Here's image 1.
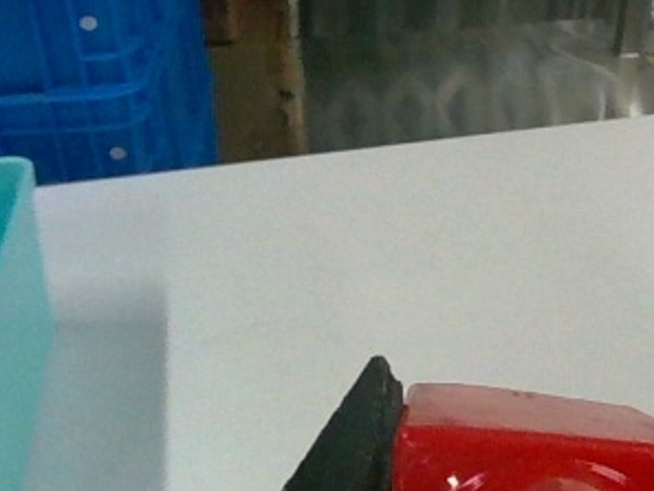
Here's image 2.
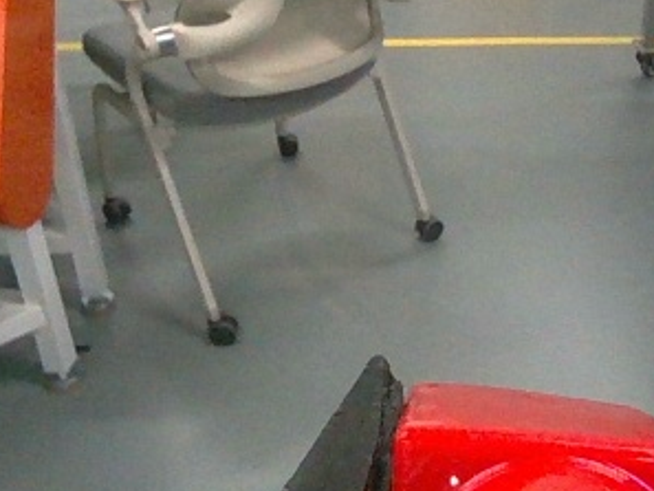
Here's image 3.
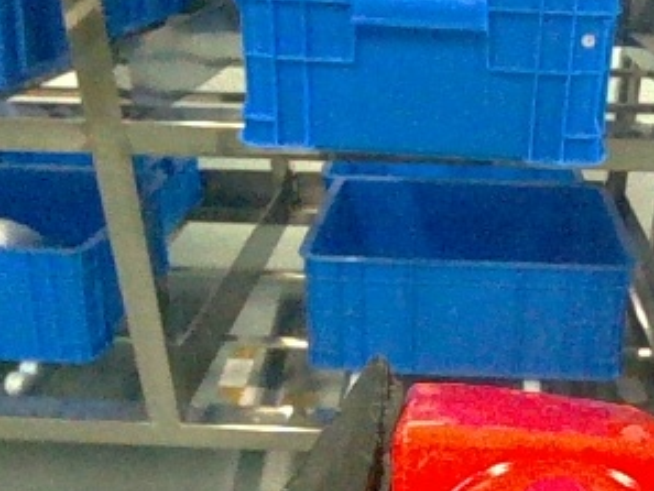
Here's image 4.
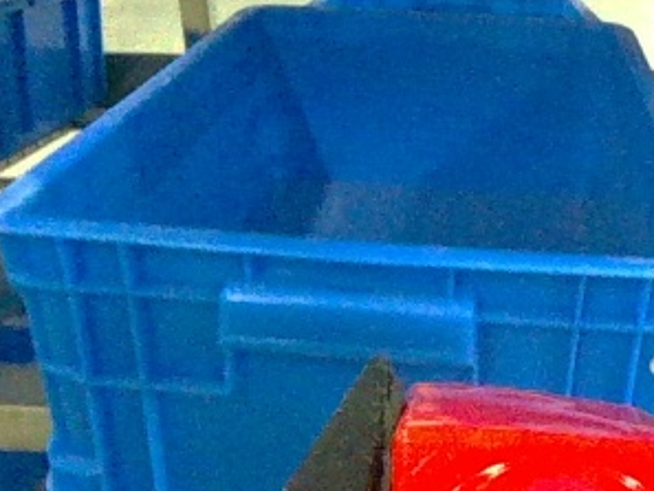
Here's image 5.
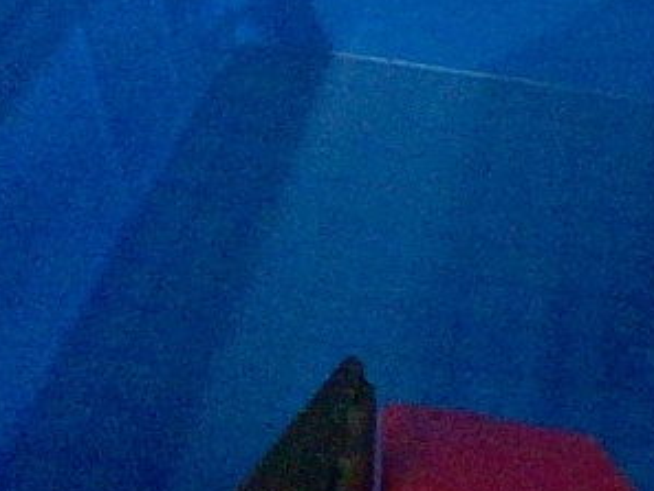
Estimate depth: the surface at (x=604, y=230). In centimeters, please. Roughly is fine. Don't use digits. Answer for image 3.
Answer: One hundred twenty-three centimetres
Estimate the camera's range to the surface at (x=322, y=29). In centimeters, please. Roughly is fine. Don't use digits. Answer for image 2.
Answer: One hundred fifty-four centimetres
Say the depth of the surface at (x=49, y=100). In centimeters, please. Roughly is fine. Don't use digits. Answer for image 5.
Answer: Thirty centimetres
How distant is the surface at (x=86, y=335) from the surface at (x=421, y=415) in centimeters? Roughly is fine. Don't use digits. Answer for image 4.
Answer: Thirty-three centimetres
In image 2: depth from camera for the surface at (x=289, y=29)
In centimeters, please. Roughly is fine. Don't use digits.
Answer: One hundred forty-nine centimetres
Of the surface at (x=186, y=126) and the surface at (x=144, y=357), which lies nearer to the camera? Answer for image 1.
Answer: The surface at (x=144, y=357)
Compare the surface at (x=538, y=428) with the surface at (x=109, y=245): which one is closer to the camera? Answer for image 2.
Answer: The surface at (x=538, y=428)
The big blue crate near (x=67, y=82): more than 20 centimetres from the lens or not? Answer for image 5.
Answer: Yes
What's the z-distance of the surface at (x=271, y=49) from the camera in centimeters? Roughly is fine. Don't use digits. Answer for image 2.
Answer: One hundred forty-nine centimetres
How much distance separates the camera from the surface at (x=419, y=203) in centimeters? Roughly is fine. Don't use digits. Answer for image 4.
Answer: Seventy-seven centimetres
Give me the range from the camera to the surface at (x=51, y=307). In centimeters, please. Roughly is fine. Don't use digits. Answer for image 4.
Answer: Forty centimetres
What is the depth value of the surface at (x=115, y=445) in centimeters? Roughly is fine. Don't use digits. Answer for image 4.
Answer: Forty-three centimetres
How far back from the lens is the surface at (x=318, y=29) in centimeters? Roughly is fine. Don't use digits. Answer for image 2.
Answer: One hundred fifty-four centimetres
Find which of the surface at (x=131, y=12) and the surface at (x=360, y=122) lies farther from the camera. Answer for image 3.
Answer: The surface at (x=131, y=12)
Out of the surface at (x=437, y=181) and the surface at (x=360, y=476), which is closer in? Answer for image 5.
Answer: The surface at (x=360, y=476)
